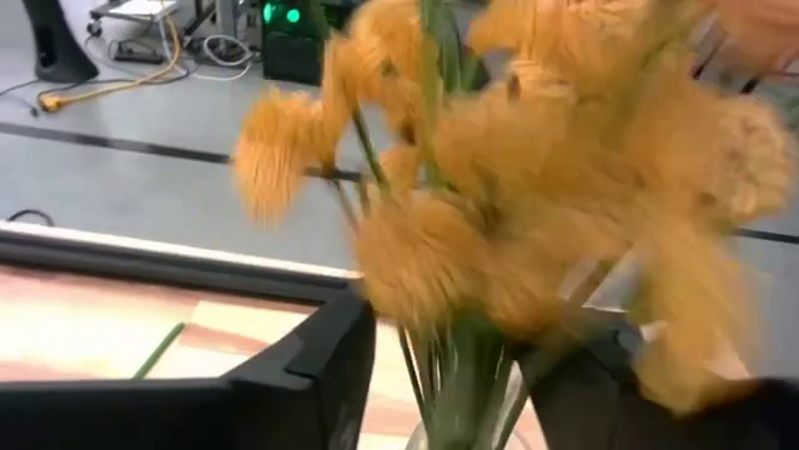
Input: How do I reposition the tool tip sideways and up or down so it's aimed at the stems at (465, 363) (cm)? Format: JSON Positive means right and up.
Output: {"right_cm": 0.2, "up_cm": -0.1}
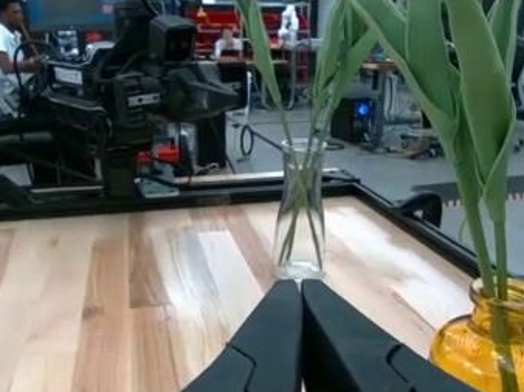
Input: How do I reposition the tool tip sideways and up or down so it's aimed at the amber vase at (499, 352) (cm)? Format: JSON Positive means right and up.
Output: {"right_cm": 10.7, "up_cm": -8.8}
